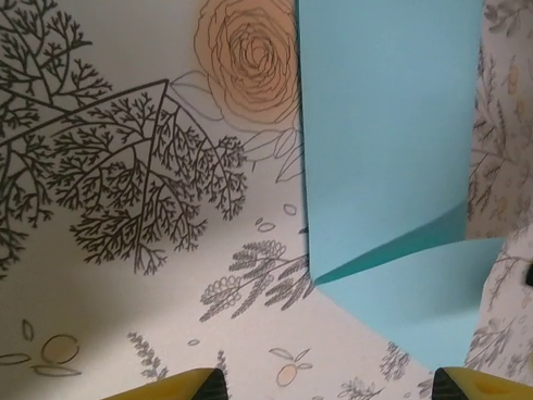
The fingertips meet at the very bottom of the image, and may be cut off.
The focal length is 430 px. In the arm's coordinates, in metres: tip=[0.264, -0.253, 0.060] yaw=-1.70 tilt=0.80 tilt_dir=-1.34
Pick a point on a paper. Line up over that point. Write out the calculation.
Paper: pixel (388, 57)
Spot straight below the gripper: (222, 328)
Gap right in the picture ≈ 0.072 m
Gap up in the picture ≈ 0.084 m
Picture right, in the arm's axes = (cos(yaw), sin(yaw)) = (cos(-1.70), sin(-1.70)) = (-0.129, -0.992)
Picture up, in the arm's axes = (-sin(yaw), cos(yaw)) = (0.992, -0.129)
Move = gap right × picture right + gap up × picture up = 0.072 × (-0.129, -0.992) + 0.084 × (0.992, -0.129) = (0.074, -0.082) m
New position = tip + move = (0.264, -0.253) + (0.074, -0.082) = (0.338, -0.335) m
Length of the move = √(0.074² + (-0.082)²) = 0.110 m
Lined up before moving (within 0.02 m)? 0.110 ≥ 0.02, so no
